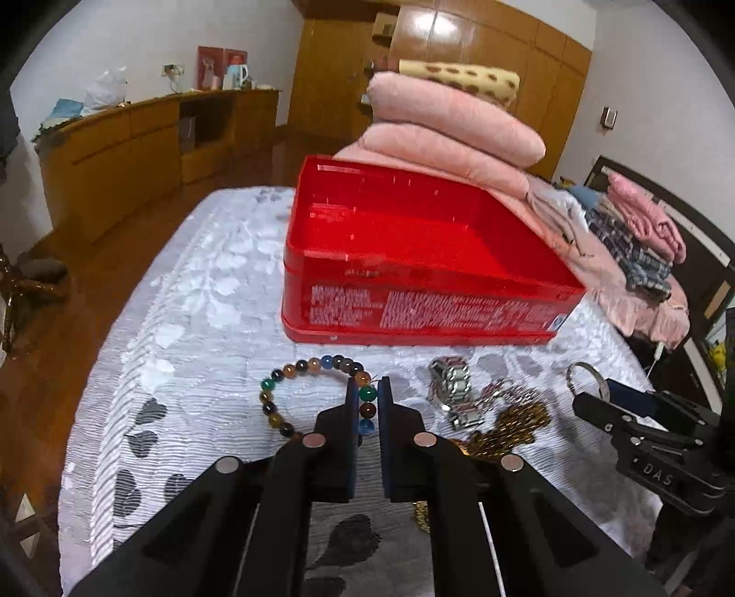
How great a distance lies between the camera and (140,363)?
137 mm

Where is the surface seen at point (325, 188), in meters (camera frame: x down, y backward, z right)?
(-0.153, -0.323, -0.052)

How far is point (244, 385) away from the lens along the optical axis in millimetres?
148

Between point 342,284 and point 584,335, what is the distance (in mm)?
289

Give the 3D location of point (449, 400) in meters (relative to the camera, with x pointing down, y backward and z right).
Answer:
(0.054, -0.163, 0.050)

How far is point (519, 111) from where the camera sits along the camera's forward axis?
2.259m

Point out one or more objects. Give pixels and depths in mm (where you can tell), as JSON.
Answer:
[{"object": "grey-and-white leaf-patterned cover", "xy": [193, 294], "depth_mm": 189}, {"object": "wooden sideboard", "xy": [138, 143]}, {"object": "open red tin box", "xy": [414, 257]}, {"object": "silver link watch band", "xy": [453, 377]}]

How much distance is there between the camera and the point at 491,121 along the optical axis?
2.315ft

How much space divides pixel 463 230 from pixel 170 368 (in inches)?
15.04

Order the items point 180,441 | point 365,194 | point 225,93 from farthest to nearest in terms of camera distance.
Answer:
point 225,93 > point 365,194 > point 180,441

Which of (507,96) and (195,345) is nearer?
(195,345)

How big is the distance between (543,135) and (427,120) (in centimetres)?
288.7

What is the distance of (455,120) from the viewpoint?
2.372ft

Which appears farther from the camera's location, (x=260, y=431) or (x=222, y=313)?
(x=222, y=313)

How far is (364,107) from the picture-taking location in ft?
9.600

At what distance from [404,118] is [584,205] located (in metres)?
1.606

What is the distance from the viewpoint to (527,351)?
0.721 feet

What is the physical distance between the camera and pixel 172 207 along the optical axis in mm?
1194
